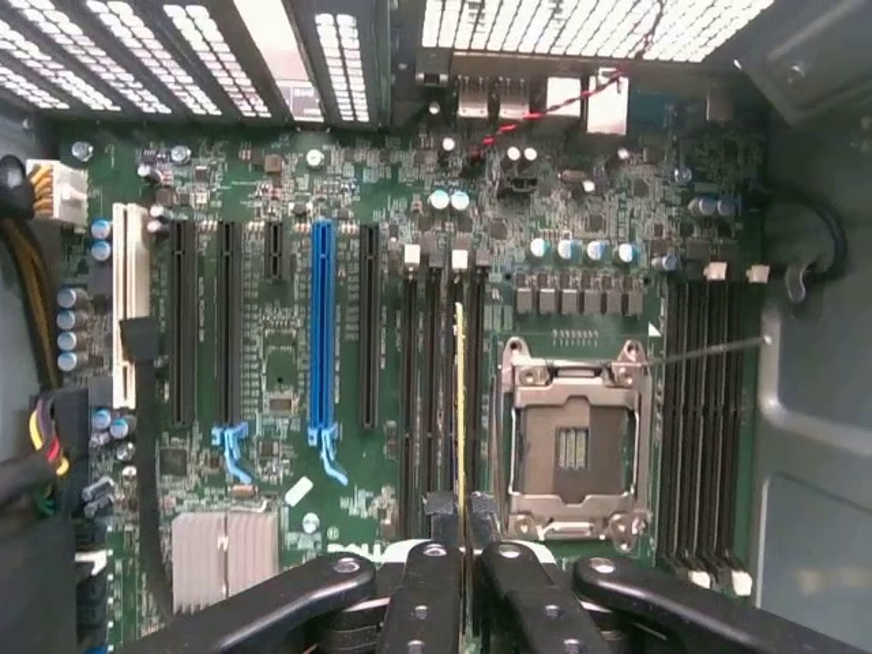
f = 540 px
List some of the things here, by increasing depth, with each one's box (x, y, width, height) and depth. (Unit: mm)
red wire: [480, 0, 186, 149]; 197 mm
black cable: [770, 185, 79, 100]; 215 mm
black cable: [120, 317, 53, 304]; 216 mm
black RAM slot: [215, 222, 28, 203]; 230 mm
black RAM slot: [264, 222, 22, 59]; 230 mm
black cable: [0, 221, 54, 169]; 230 mm
black RAM slot: [168, 221, 31, 207]; 232 mm
blue expansion slot: [307, 219, 40, 266]; 232 mm
black RAM slot: [358, 225, 24, 204]; 236 mm
black RAM slot: [398, 272, 20, 266]; 241 mm
black RAM slot: [441, 272, 22, 218]; 242 mm
black RAM slot: [420, 264, 21, 229]; 243 mm
green motherboard: [63, 105, 701, 539]; 243 mm
black RAM slot: [466, 266, 23, 224]; 245 mm
silver CPU socket: [500, 338, 151, 214]; 250 mm
black RAM slot: [717, 283, 34, 285]; 252 mm
black RAM slot: [657, 283, 30, 284]; 255 mm

